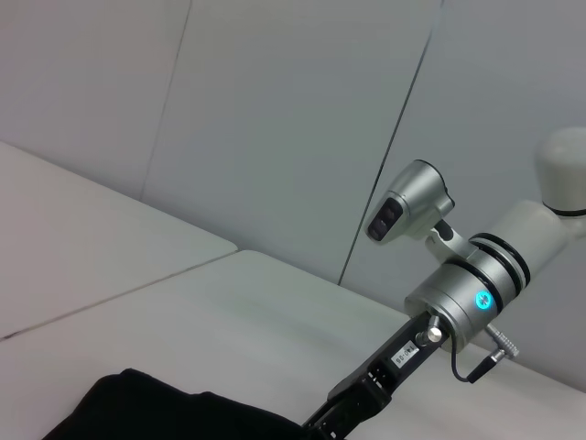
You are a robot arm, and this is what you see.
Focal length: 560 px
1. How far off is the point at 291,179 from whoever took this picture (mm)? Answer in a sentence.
The point at 291,179 sits about 880 millimeters away.
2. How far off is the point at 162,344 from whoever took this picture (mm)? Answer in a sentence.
The point at 162,344 sits about 530 millimeters away.
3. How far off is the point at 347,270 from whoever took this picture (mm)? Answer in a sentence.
The point at 347,270 sits about 877 millimeters away.
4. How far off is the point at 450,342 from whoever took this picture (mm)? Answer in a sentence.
The point at 450,342 sits about 446 millimeters away.
